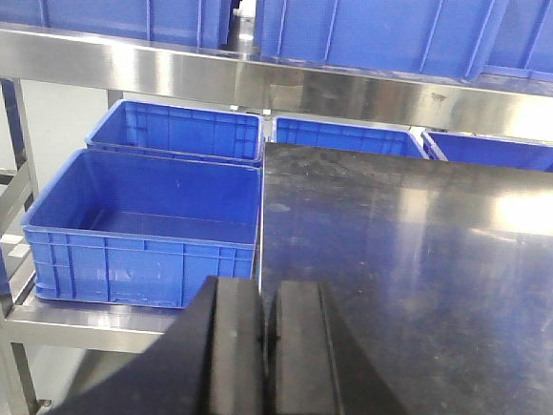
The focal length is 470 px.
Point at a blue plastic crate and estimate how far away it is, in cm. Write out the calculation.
Pixel: (432, 37)
Edge pixels: (257, 39), (494, 39)
Apparent span = 494 - 257 = 237 px
Physical span ≈ 31.5 cm
Depth = focal length * physical span / apparent span = 470 * 31.5 / 237 = 62.5 cm
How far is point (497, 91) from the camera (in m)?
0.607
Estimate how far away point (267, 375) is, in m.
0.090
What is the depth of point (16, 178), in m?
1.439
